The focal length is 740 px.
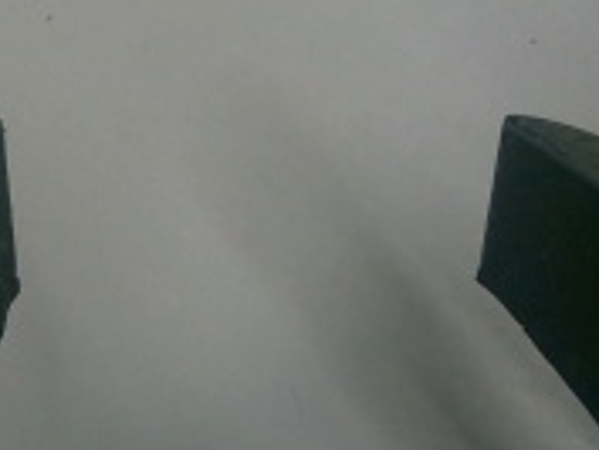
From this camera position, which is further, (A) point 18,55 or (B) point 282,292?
(A) point 18,55

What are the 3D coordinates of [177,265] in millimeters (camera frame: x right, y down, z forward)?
(-25, 8, 151)

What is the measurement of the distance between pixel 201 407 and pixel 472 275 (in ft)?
0.186

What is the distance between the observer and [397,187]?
15.0 centimetres

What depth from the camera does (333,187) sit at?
15.2cm

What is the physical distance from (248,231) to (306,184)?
1.5cm

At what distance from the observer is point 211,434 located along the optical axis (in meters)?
0.139

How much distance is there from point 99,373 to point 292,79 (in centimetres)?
7.4

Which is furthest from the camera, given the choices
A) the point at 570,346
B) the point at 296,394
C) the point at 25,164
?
the point at 25,164

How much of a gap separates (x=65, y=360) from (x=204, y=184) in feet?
0.152

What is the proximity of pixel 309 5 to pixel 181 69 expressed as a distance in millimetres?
33

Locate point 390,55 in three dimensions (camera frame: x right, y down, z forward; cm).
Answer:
(1.9, -3.6, 16.0)

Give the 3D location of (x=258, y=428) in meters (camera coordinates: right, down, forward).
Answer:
(-0.008, 0.037, 0.139)

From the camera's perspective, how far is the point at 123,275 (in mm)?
152

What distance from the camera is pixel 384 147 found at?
153 mm

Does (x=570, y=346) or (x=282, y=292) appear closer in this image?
(x=570, y=346)

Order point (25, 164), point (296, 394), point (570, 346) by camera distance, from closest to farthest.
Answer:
point (570, 346), point (296, 394), point (25, 164)

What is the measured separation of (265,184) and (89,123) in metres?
0.045

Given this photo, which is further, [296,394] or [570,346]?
[296,394]

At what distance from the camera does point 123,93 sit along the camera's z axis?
16.5cm

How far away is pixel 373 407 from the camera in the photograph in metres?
0.138

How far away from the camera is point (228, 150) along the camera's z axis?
158 millimetres

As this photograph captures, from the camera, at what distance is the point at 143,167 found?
0.159m
